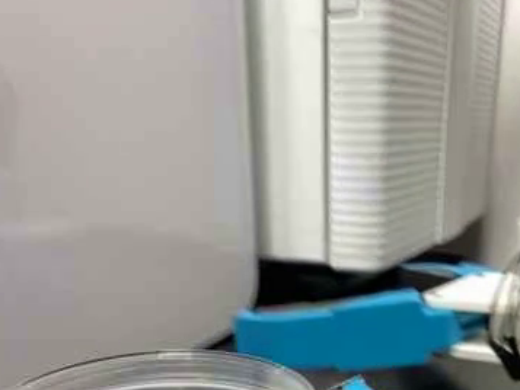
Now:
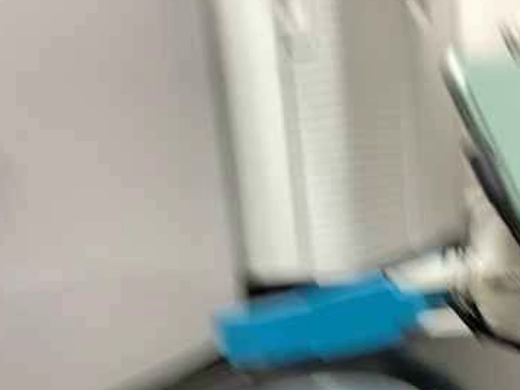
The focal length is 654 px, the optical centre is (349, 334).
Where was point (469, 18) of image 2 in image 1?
out of view
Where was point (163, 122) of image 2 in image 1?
[188, 91]
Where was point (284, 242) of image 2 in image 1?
[305, 228]
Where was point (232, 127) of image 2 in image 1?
[260, 97]
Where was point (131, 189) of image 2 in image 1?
[148, 166]
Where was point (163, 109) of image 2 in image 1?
[189, 77]
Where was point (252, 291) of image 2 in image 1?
[266, 275]
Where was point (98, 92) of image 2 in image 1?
[119, 55]
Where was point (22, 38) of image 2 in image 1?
out of view
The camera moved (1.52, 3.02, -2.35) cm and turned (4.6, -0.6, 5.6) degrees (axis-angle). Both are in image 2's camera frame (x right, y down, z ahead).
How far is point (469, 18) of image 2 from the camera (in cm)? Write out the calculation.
In image 1: out of view, so can't triangulate
Depth by eye: about 61.0 cm
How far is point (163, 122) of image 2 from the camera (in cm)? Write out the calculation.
In image 1: (188, 91)
Lens distortion: small
Without the rotation = (188, 91) rotated by (-4.6, 0.6, -5.6) degrees = (179, 165)
Parallax in y = 165 - 122 = 43 px
Pixels from centre = 165 - 334 = -169 px
Depth = (focal length * move down - pixels from centre * move ahead) / parallax = (654 * 3.02 - (-169) * (-2.35)) / 43 = (1975.08 - 397.15) / 43 = 1577.93 / 43 = 36.7 cm
